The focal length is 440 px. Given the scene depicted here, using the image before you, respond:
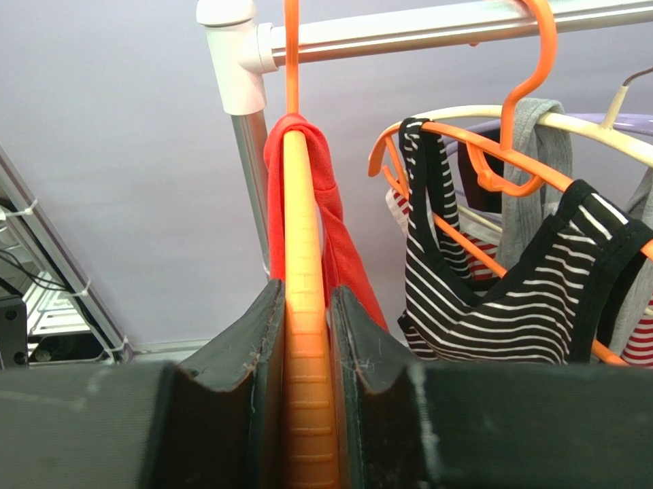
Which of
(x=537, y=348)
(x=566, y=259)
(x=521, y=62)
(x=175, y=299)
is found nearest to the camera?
(x=566, y=259)

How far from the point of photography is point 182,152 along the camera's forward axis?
0.542 metres

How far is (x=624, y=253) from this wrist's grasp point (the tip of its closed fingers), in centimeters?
15.3

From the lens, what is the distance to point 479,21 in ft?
0.792

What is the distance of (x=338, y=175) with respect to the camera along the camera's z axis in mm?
559

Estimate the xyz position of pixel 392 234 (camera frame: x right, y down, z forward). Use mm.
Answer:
(93, -14, 623)

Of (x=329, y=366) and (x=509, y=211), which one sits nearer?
(x=329, y=366)

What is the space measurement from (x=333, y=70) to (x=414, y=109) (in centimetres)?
10.3

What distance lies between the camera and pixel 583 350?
0.807ft

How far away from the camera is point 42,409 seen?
32 millimetres

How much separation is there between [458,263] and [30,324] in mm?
882

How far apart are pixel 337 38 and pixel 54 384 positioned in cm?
26.1

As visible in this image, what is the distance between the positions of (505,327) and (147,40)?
1.448ft

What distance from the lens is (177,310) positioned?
73.4cm

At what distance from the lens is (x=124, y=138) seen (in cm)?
52.6

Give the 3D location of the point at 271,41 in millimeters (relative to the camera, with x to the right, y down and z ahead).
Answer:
(-34, -128, 272)

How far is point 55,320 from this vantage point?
0.867m

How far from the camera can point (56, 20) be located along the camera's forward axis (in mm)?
438

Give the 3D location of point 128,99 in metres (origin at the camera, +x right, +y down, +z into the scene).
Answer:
(-0.228, -0.167, 0.494)

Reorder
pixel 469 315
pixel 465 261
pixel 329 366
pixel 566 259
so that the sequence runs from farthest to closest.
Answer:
pixel 465 261 > pixel 469 315 > pixel 566 259 > pixel 329 366

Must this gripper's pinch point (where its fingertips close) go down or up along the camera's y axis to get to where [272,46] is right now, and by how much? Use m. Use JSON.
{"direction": "up", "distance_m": 0.141}

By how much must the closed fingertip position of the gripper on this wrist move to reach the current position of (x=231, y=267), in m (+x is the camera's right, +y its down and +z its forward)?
(-0.142, 0.019, 0.527)

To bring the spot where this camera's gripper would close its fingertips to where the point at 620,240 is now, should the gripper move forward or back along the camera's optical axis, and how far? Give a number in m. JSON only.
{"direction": "forward", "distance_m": 0.056}

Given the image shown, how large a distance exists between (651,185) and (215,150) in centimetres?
44.6

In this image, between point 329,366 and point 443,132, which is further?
point 443,132

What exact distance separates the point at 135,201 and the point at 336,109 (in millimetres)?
300

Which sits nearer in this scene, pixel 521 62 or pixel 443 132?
pixel 443 132
